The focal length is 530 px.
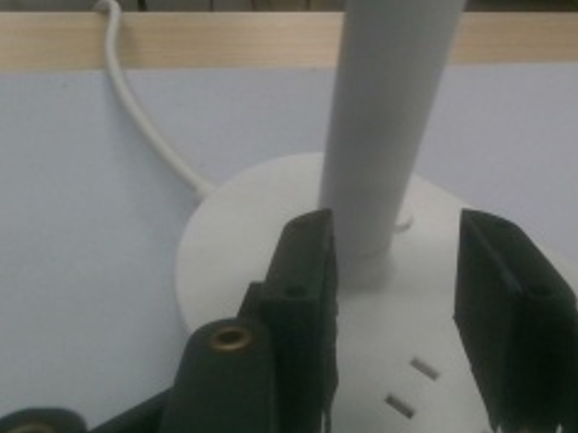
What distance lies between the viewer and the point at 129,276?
0.186 meters

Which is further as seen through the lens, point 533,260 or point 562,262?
point 562,262

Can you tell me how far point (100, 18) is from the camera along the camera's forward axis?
0.342 meters

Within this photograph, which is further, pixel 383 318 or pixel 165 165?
pixel 165 165

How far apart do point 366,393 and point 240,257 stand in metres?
0.054

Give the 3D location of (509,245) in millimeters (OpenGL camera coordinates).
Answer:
(38, -5, -86)

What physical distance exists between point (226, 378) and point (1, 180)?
0.185 m

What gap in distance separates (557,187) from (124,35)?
0.870ft

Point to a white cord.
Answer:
(141,114)

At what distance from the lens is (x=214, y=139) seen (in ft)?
0.783

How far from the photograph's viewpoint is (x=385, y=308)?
147 mm

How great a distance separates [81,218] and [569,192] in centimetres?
20.7

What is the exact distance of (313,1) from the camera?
4.662ft

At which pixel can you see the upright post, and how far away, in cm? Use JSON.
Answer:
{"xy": [395, 88], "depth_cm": 10.2}

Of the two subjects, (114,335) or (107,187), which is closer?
(114,335)

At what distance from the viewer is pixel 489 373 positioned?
0.084 metres

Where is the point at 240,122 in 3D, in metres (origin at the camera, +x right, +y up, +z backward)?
(-0.022, 0.044, -0.247)

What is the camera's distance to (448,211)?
174 millimetres

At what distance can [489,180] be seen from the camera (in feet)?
0.755
